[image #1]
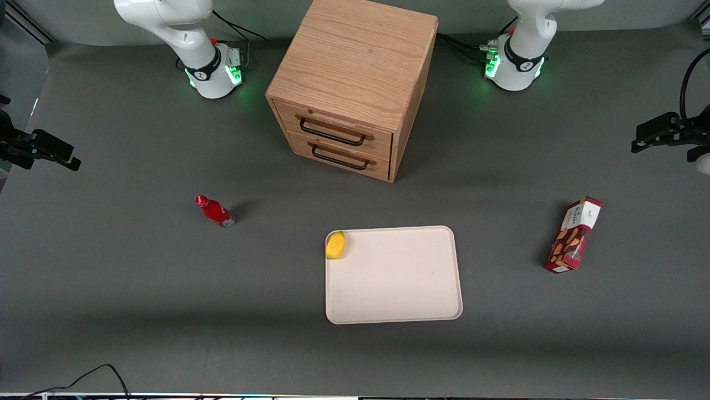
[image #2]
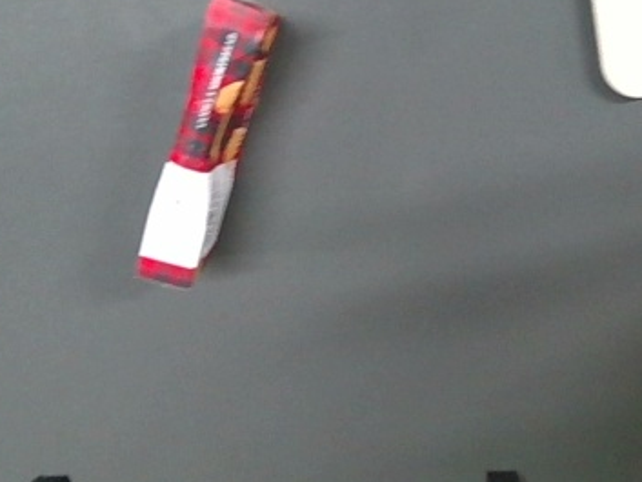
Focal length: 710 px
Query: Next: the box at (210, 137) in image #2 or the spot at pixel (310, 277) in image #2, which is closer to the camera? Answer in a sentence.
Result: Depth-wise, of the box at (210, 137) in image #2 and the spot at pixel (310, 277) in image #2, the nearer is the box at (210, 137) in image #2.
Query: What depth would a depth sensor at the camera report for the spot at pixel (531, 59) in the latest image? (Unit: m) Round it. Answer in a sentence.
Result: From where the picture was taken, the spot at pixel (531, 59) in the latest image is about 0.58m away.
